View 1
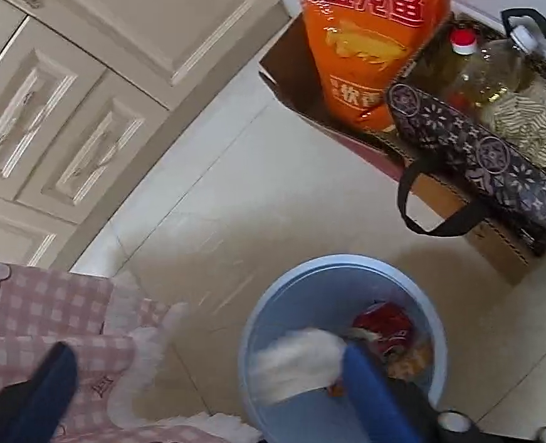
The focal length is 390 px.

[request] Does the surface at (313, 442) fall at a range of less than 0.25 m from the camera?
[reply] No
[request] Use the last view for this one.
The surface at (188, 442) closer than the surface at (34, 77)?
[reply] Yes
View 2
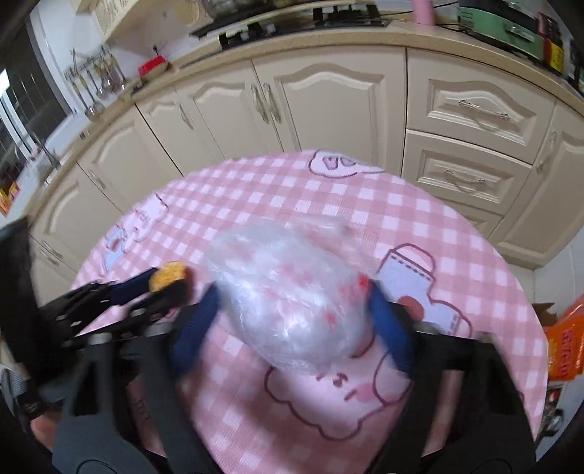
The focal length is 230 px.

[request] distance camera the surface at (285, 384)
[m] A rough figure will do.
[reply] 0.11
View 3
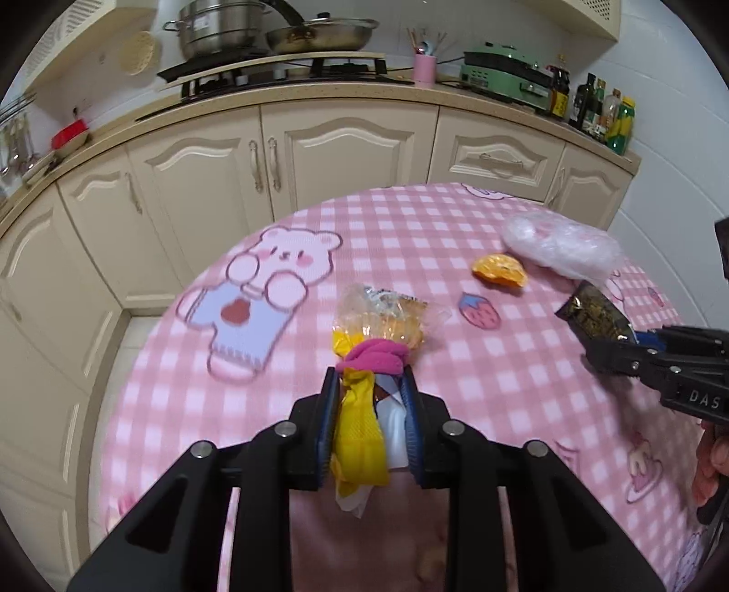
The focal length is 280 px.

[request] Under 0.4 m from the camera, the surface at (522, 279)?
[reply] Yes
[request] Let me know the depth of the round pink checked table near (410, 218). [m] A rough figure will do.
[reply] 0.24
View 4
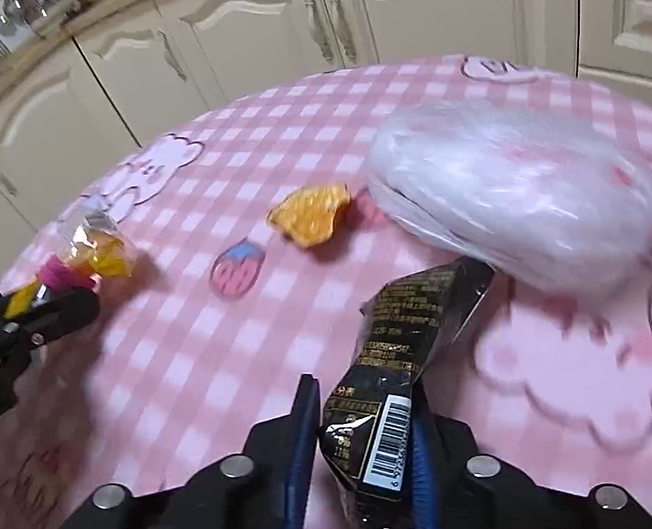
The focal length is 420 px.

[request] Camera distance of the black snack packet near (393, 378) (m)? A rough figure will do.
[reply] 0.10
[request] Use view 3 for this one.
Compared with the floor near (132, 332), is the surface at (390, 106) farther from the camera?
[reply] No
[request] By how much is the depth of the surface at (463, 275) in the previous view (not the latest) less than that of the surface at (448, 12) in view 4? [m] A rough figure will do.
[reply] 0.35
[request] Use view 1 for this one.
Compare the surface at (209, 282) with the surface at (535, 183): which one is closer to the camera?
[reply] surface at (535, 183)
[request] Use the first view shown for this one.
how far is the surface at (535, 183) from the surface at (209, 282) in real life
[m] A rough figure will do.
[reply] 0.68
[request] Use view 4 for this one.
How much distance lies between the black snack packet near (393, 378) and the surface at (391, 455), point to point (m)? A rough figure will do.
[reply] 0.02
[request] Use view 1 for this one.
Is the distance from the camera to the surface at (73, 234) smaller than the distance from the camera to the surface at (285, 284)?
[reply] No
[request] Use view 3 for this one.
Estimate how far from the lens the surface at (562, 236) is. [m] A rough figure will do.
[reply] 0.17
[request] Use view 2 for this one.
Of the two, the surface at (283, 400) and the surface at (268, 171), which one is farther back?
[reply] surface at (268, 171)
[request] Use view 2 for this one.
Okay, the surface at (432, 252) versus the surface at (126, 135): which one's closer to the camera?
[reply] surface at (432, 252)
